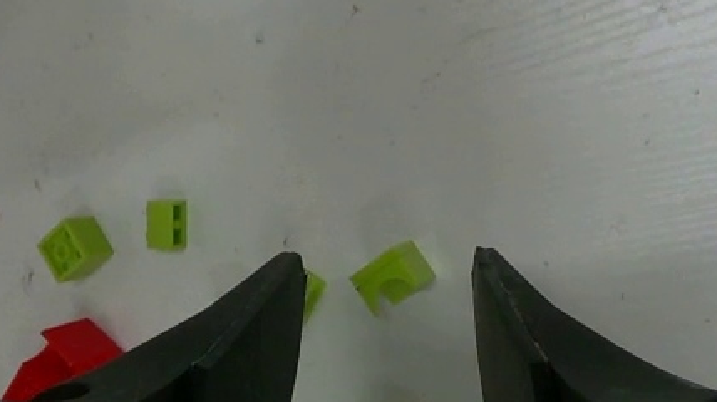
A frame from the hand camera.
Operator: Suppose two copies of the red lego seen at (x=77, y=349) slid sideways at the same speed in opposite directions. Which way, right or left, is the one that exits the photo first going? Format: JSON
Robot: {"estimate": "left"}
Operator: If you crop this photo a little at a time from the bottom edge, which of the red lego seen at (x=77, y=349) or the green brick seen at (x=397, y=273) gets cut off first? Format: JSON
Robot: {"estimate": "the red lego"}
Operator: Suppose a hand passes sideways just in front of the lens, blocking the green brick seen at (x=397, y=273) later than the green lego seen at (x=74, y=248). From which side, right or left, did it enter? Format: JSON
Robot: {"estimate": "left"}
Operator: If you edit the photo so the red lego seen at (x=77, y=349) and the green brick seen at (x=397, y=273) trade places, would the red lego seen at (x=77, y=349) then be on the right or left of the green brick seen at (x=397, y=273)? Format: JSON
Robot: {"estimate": "right"}
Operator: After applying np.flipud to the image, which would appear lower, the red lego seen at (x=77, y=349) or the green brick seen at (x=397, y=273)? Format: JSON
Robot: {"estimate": "the green brick"}
